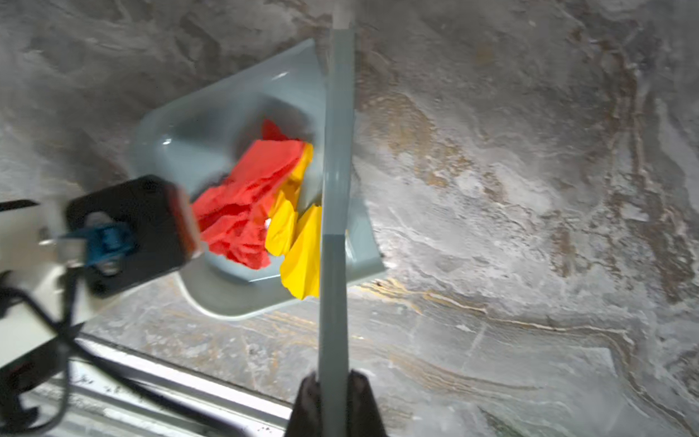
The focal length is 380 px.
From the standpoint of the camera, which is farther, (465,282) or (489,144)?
(465,282)

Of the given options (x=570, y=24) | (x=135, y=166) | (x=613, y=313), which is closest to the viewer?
(x=570, y=24)

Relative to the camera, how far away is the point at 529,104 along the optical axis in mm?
199

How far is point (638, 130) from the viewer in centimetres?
20.3

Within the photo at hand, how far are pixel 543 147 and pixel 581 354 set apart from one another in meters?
0.129

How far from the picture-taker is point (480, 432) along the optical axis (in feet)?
0.898

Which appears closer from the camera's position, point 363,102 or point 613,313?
point 363,102

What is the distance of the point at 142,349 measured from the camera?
263 mm

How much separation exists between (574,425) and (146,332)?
0.294 meters

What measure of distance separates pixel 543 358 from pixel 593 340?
0.032m

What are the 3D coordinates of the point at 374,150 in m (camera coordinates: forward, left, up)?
(0.210, -0.013, 0.037)

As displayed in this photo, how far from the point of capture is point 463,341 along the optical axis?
250mm

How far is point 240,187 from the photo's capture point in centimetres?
20.7

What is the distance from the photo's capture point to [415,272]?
0.235 m

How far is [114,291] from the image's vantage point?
119 mm

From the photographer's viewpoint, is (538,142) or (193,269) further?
(193,269)

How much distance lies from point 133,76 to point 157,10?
37 millimetres

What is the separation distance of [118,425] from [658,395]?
0.369m

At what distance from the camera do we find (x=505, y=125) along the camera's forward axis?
0.203 m

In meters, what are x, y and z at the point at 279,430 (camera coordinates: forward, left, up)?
(0.281, 0.051, -0.141)

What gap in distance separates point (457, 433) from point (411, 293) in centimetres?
10.7

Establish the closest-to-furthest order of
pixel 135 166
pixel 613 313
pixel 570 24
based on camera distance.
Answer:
pixel 570 24 < pixel 135 166 < pixel 613 313

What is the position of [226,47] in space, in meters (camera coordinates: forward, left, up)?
(0.194, 0.067, 0.087)
